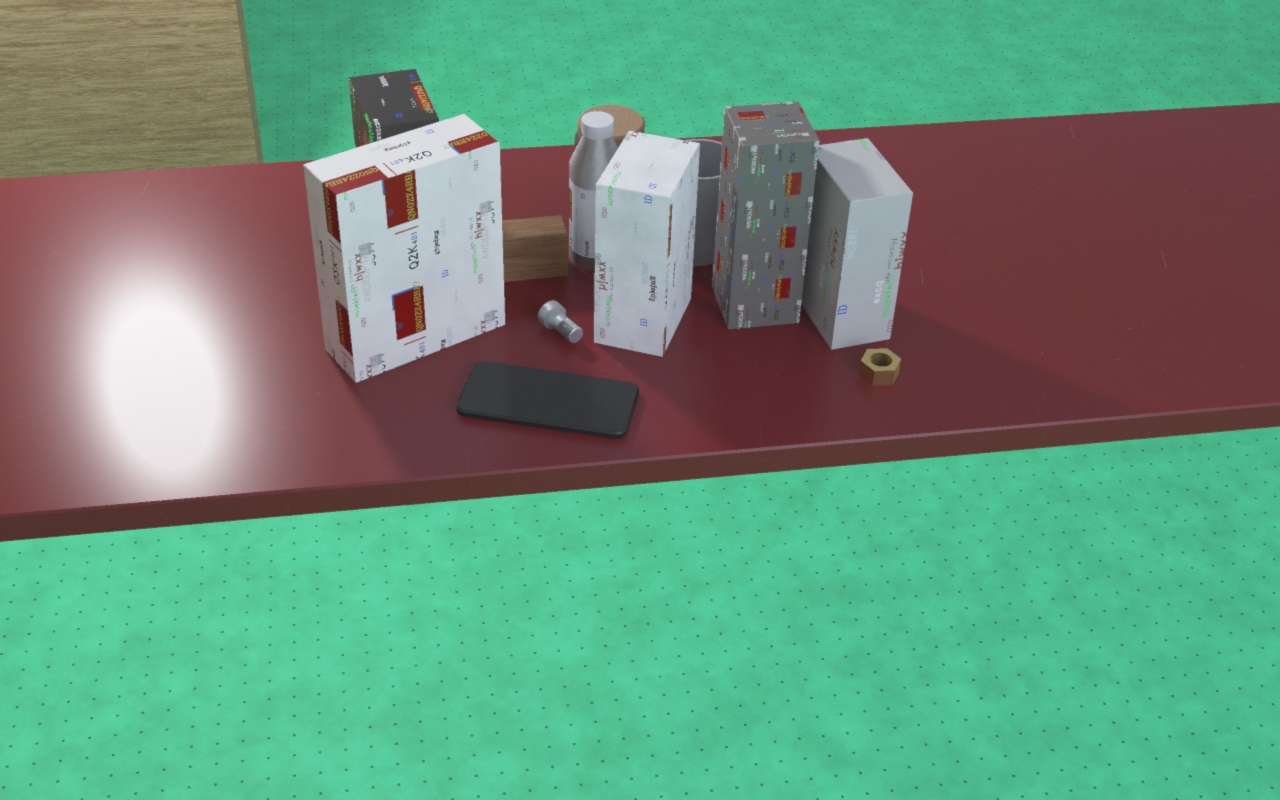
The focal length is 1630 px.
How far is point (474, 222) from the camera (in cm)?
142.9
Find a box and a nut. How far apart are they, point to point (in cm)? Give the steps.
Box: at (855, 244), depth ~ 143.4 cm
Nut: at (879, 367), depth ~ 145.9 cm
Offset across the image ~ 11.1 cm
Depth offset = 145.9 - 143.4 = 2.5 cm
Total distance = sqrt(offset across the image**2 + depth offset**2) = sqrt(11.1**2 + 2.5**2) = 11.4 cm
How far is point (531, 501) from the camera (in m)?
2.56
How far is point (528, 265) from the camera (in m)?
1.56
